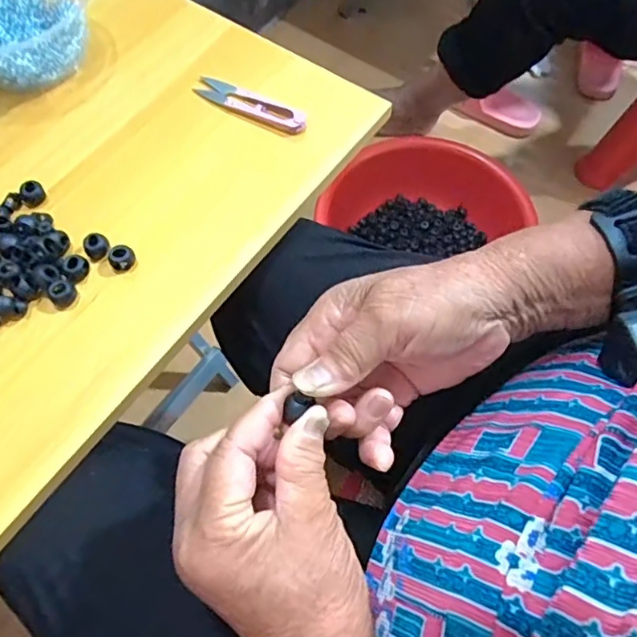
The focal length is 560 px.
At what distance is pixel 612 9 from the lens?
72.9 centimetres

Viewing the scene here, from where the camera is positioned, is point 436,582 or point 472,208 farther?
point 472,208

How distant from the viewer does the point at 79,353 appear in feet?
1.248

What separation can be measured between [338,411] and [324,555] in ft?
0.223

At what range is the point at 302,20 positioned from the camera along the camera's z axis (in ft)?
3.806

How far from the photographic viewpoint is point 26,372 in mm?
371

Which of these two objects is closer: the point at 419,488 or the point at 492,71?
the point at 419,488

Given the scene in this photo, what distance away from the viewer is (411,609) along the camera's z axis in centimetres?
25.0

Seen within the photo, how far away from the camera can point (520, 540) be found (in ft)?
0.711

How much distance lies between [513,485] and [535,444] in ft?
0.079

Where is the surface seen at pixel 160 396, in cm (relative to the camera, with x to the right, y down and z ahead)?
(-24.3, 12.0, 86.5)

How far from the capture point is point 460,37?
2.731 feet

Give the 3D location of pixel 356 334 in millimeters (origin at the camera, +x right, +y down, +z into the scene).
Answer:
(18, 7, 265)

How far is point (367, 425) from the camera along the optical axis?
285 millimetres

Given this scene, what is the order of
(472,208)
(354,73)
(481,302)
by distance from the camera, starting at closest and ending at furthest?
(481,302)
(472,208)
(354,73)

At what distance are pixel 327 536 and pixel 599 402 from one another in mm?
135

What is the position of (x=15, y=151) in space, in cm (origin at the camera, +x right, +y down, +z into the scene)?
(-23.8, -13.1, 44.1)

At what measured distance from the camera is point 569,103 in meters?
1.162

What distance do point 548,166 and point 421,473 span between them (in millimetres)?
971

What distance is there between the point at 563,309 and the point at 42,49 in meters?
0.445

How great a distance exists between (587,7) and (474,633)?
0.796m

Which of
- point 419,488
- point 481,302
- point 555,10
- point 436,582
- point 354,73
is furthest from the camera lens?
point 354,73

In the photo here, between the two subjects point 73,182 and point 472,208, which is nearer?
point 73,182
